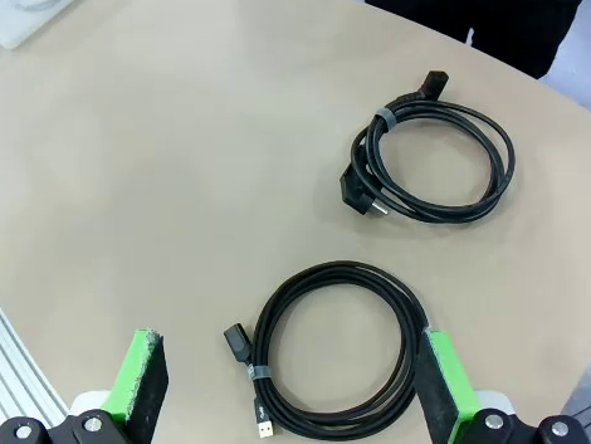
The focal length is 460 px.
The camera depth at the surface at (582, 264) is 37.0 cm.
The distance of the surface at (328, 11) from the surface at (208, 32) is about 16.9 cm.
From where the picture was taken, the surface at (328, 11) is about 56.8 cm away.
From the camera, the surface at (208, 32) is more distant than the surface at (548, 227) by 19.8 cm.
In terms of distance to the camera, between the surface at (35, 405) and the surface at (294, 228) the larger belongs to the surface at (35, 405).
The surface at (571, 403) lies at roughly 103.9 cm from the camera.
